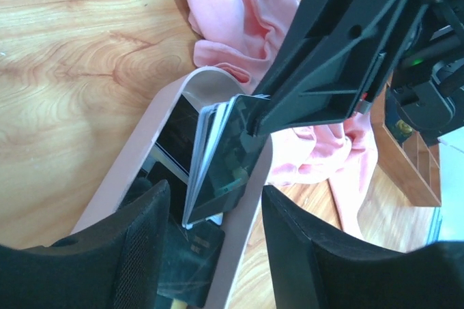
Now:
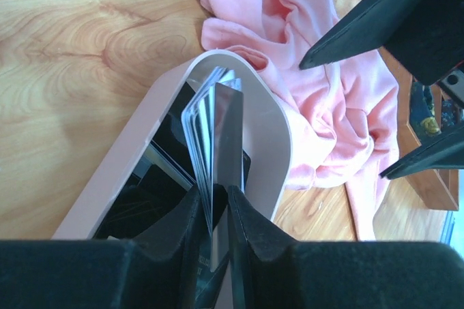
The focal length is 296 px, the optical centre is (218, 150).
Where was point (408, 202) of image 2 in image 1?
[393, 200]
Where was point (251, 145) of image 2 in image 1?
hidden
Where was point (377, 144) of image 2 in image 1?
[354, 144]
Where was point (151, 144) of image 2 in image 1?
[156, 145]
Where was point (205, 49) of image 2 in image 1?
[196, 66]
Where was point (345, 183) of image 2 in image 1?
[328, 180]
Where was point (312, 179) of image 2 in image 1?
[295, 176]
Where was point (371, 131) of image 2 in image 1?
[348, 133]
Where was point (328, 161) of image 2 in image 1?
[310, 160]
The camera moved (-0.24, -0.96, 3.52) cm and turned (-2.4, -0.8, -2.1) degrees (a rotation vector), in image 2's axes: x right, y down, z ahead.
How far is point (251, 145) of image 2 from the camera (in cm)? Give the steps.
Same point in image 1: hidden, so can't triangulate
Depth by eye ≈ 22.3 cm
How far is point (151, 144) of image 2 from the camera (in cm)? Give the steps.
Same point in image 1: (156, 145)
Lens distortion: small
Without the rotation = (156, 145) rotated by (2.4, 0.8, 2.1) degrees = (161, 130)
Shift in y = 130 − 144 = -14 px
Pixels from centre = 130 − 150 = -20 px
Depth = (focal length × move down − pixels from centre × move ahead) ÷ shift = (296 × (-0.96) − (-20) × 3.52) ÷ (-14) = (-284.16 − (-70.4)) ÷ (-14) = -213.76 ÷ (-14) = 15.3 cm
